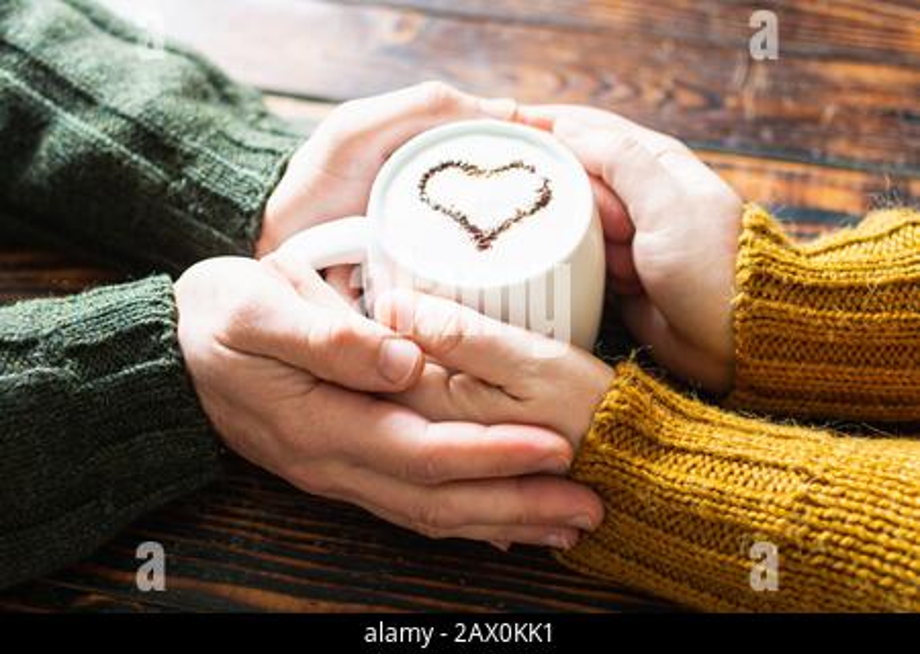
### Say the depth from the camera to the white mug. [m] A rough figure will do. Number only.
0.60

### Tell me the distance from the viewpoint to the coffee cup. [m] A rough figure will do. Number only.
0.61

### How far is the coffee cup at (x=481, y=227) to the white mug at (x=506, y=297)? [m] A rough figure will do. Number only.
0.03

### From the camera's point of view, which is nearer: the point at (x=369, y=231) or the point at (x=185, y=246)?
point at (x=369, y=231)

